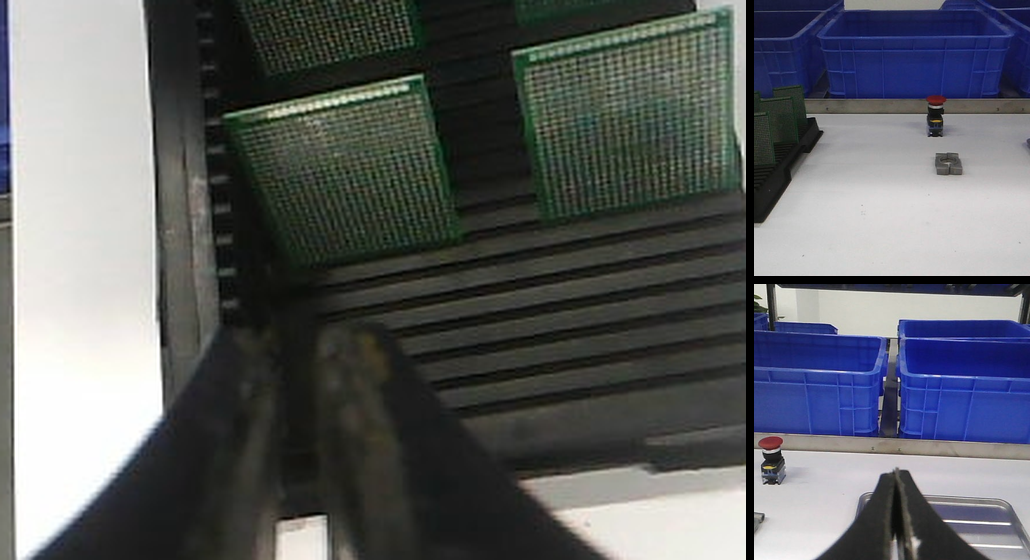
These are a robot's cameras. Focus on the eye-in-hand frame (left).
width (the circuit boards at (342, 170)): 2 in
